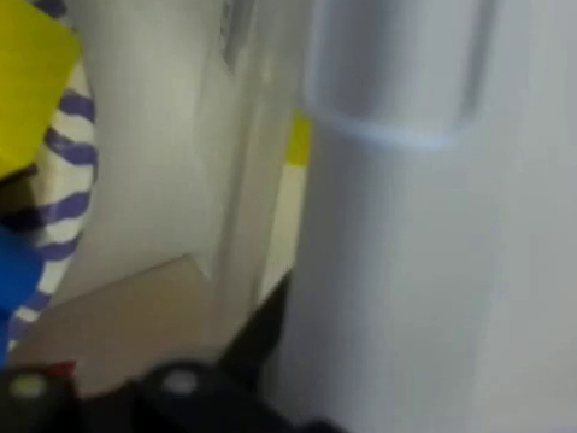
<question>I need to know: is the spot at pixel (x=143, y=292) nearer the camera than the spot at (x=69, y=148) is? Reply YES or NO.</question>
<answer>NO.</answer>
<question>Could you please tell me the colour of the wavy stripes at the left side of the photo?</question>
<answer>Purple and white</answer>
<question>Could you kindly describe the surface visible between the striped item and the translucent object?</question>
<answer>A plain, pale surface</answer>
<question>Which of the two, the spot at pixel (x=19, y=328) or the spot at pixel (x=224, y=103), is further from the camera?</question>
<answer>The spot at pixel (x=224, y=103).</answer>
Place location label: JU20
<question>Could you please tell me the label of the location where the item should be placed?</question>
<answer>JU20</answer>
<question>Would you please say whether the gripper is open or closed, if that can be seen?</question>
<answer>It can't be told from this photo</answer>
